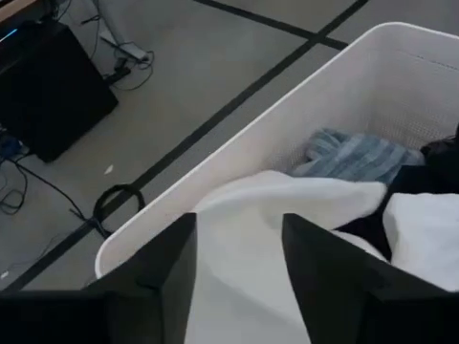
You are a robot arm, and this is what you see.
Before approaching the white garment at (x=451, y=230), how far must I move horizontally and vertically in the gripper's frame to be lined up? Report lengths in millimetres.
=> right 145 millimetres; down 47 millimetres
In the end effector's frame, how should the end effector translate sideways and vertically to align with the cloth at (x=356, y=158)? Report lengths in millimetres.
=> right 119 millimetres; down 26 millimetres
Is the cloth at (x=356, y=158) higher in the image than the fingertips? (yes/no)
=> yes
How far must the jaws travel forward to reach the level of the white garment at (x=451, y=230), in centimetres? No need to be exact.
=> 8 centimetres
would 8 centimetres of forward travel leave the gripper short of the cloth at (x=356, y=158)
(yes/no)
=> yes
